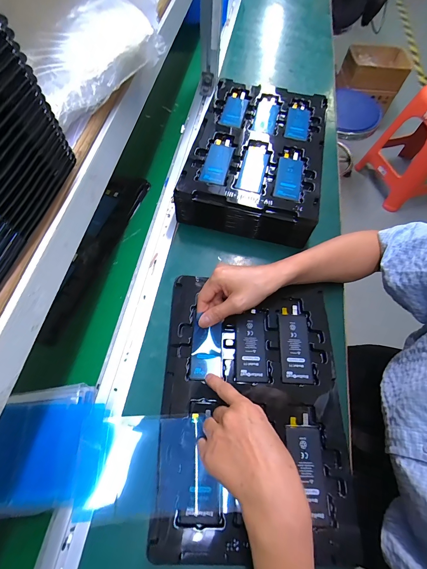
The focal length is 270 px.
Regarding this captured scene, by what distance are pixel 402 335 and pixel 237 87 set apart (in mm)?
598

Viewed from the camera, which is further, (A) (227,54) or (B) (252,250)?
(A) (227,54)

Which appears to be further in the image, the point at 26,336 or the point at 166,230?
the point at 166,230

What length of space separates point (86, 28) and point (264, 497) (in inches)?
16.84

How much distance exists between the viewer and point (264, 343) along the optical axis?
1.267ft

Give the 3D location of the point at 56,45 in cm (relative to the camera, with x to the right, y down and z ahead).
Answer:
(-13.1, -19.9, 22.5)

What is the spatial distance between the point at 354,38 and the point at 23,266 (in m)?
2.028

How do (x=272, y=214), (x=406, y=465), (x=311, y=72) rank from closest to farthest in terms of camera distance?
(x=406, y=465) → (x=272, y=214) → (x=311, y=72)

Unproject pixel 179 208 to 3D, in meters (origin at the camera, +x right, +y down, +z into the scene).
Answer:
(-0.058, -0.129, 0.461)

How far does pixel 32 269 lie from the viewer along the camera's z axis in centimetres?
20.0

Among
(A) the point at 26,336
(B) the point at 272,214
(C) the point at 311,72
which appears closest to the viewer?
(A) the point at 26,336

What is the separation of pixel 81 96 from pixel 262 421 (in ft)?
1.113

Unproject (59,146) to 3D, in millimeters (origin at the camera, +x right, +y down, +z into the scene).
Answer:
(-119, -107, 210)

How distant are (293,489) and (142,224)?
1.445 ft

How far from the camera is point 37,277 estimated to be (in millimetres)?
207

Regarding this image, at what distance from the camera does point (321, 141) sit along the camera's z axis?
48.7 centimetres

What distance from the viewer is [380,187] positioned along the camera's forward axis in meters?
1.509

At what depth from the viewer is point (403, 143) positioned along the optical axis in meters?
1.368

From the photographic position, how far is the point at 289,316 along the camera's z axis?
40.4cm

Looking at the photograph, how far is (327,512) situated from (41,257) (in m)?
0.392

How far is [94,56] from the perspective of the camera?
0.766 feet

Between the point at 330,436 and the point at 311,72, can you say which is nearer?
the point at 330,436

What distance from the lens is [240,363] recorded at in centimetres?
37.2
